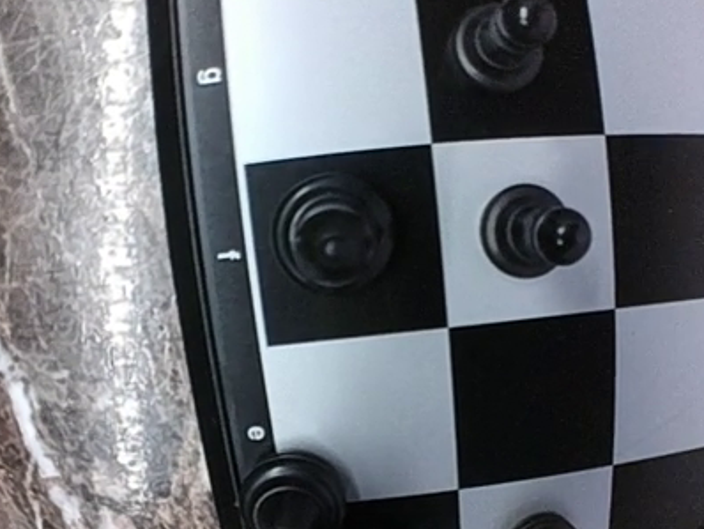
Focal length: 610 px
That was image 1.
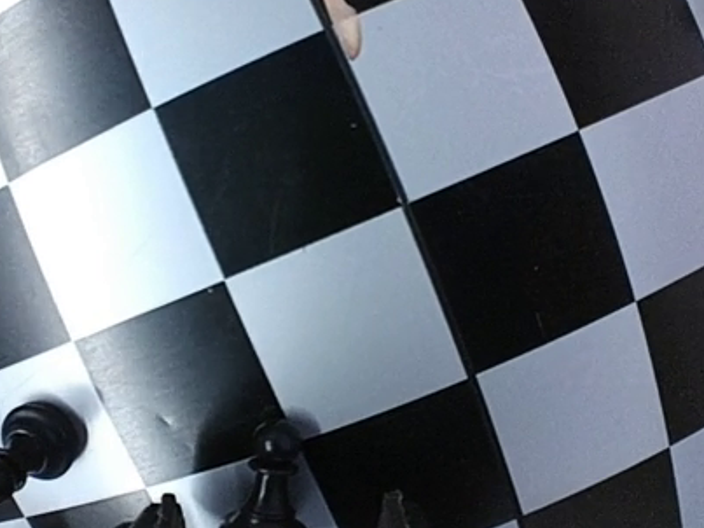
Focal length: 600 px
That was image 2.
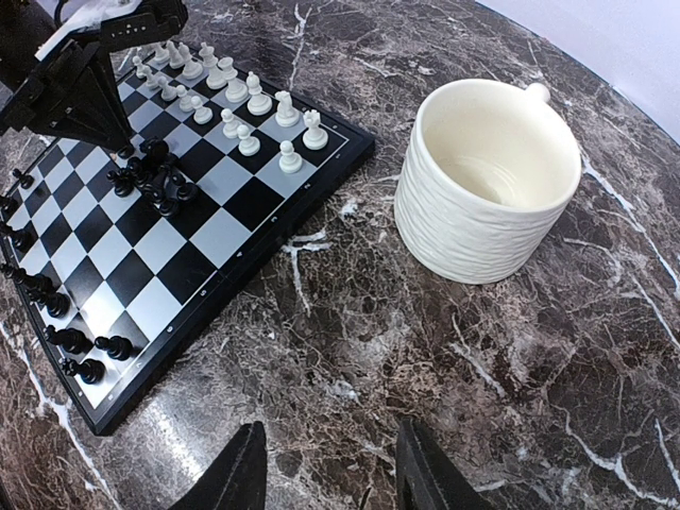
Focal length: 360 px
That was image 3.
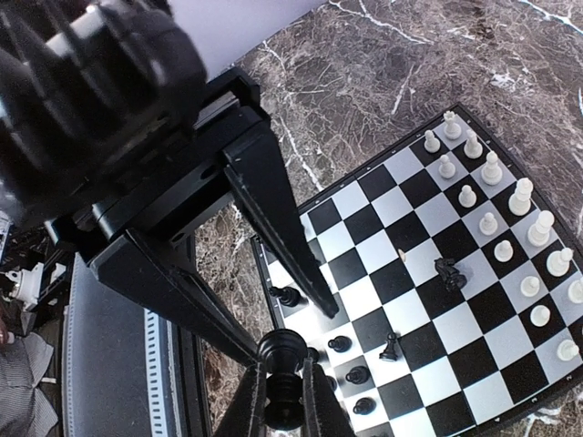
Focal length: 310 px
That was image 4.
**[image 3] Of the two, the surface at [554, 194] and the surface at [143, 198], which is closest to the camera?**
surface at [554, 194]

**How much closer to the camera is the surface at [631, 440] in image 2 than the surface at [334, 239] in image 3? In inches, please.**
5.4

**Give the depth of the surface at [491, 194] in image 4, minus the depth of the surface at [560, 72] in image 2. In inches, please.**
5.3

